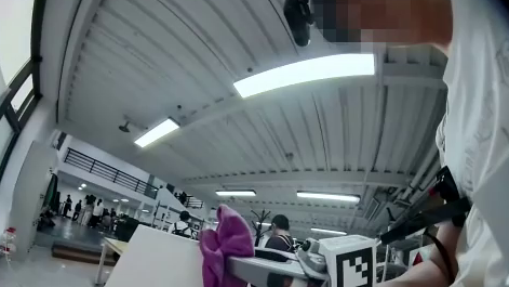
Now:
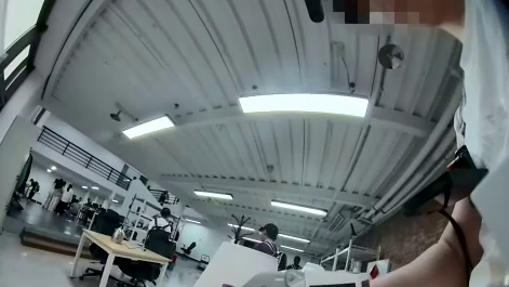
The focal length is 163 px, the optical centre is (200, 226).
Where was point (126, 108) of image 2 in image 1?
[134, 119]
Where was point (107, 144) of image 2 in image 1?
[125, 157]
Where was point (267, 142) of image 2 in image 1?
[280, 128]
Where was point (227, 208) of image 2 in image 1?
[253, 206]
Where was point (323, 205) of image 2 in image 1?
[355, 190]
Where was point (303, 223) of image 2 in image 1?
[336, 214]
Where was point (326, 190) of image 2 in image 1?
[355, 172]
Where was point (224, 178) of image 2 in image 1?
[244, 174]
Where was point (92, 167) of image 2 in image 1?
[119, 181]
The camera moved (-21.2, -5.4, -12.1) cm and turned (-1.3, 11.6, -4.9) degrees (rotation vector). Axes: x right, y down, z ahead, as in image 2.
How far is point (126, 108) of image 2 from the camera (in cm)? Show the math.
In image 1: (134, 119)
Lens distortion: too large to triangulate
Depth ≈ 238.5 cm
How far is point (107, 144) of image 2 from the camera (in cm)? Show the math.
In image 1: (125, 157)
Lens distortion: too large to triangulate
Depth ≈ 375.3 cm
